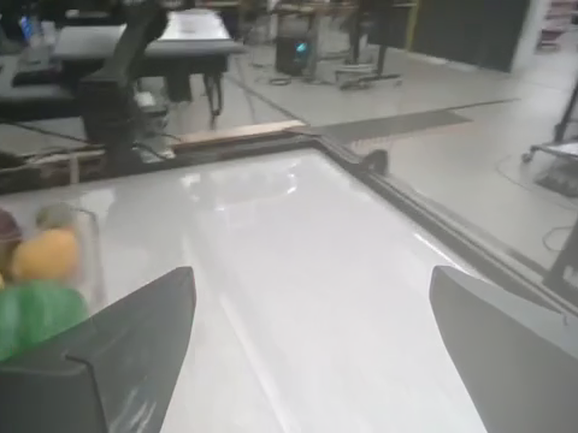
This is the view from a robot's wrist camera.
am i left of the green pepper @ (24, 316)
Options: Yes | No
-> No
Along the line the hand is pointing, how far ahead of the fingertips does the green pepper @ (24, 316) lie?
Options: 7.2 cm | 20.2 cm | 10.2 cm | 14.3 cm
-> 14.3 cm
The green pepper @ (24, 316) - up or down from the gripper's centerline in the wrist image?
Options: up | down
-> down
